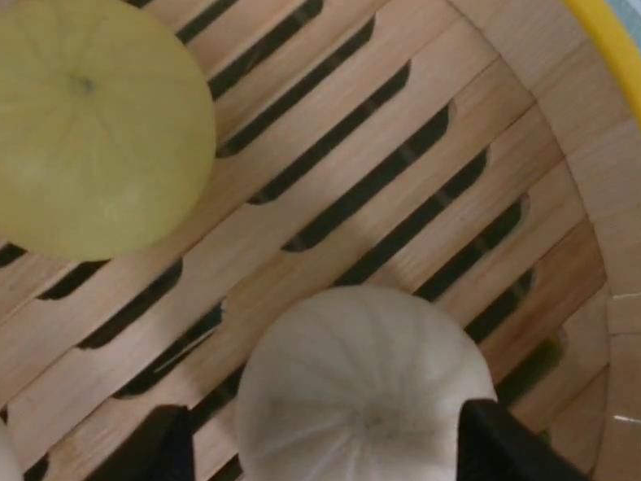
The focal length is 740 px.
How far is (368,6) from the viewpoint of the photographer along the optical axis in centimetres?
19.0

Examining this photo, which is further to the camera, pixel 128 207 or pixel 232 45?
pixel 232 45

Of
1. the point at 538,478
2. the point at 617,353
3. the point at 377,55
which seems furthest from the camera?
the point at 377,55

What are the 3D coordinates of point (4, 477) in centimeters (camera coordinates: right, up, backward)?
(-6.1, -4.6, -14.0)

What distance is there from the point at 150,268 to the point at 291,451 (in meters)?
0.06

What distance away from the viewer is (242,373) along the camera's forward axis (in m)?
0.16

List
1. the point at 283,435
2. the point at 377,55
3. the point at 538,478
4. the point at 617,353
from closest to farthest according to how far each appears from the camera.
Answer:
the point at 538,478
the point at 283,435
the point at 617,353
the point at 377,55

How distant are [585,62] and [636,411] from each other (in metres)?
0.07

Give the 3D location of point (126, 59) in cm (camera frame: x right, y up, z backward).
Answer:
(-3.9, 3.6, -14.8)

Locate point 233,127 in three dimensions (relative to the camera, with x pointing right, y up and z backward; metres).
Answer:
(-0.021, 0.028, -0.181)

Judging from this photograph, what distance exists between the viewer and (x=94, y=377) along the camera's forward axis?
6.59 inches

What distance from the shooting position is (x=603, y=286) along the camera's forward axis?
17.1 cm

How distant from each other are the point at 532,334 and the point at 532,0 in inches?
2.98

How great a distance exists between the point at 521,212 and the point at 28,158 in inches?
4.53

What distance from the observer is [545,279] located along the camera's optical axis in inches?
7.04

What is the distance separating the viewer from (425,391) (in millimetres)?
142

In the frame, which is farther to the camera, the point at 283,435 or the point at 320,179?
the point at 320,179

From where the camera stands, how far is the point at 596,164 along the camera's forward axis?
17.1cm

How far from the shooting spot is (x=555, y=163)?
0.18 m

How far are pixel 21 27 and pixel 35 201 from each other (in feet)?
0.12

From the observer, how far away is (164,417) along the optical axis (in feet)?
0.35

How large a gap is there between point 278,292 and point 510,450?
0.09 m

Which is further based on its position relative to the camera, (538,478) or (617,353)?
(617,353)
